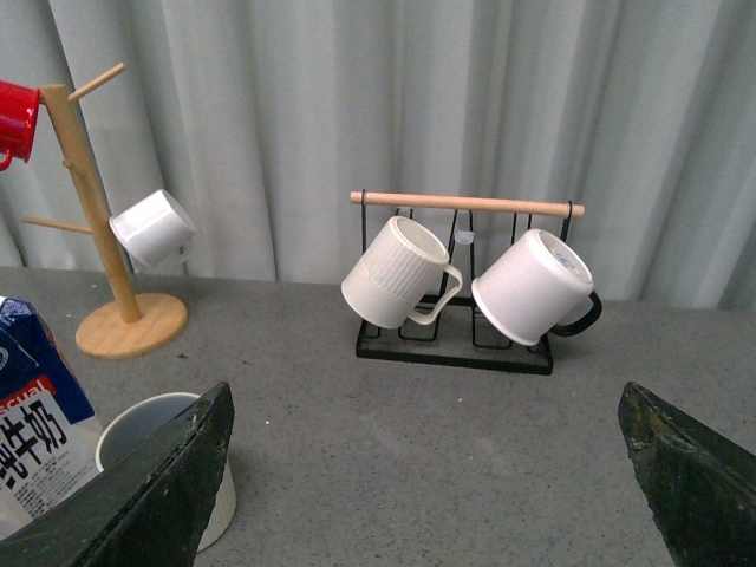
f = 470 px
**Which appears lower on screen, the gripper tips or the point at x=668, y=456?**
The point at x=668, y=456.

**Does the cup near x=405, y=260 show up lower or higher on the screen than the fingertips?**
Higher.

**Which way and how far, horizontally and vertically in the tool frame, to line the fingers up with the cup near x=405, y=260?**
Right 17 millimeters; down 137 millimeters.

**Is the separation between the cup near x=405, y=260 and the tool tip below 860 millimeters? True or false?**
True.

